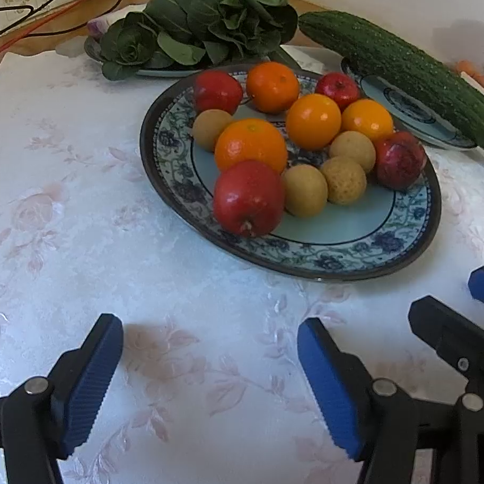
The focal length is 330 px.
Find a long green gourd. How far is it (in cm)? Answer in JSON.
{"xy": [373, 51], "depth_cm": 21.7}
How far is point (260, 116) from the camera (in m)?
0.197
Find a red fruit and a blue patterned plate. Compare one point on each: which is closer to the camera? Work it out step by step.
Red fruit: pixel (249, 190), depth: about 12.5 cm
Blue patterned plate: pixel (373, 237), depth: about 14.7 cm
Depths: 12.5 < 14.7
Closer to the camera: red fruit
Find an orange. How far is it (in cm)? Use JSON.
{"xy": [314, 118], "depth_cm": 16.2}
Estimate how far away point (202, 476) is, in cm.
9.3
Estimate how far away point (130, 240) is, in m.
0.146
